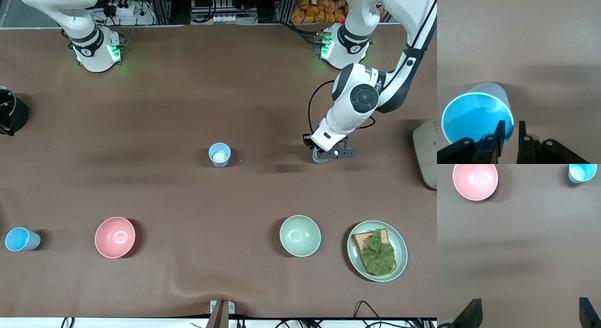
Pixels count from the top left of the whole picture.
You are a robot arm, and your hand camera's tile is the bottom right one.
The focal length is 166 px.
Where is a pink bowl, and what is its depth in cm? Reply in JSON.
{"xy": [475, 177], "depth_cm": 52.5}
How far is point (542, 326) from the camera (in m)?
0.603
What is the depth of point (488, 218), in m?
0.555
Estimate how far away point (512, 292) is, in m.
0.587
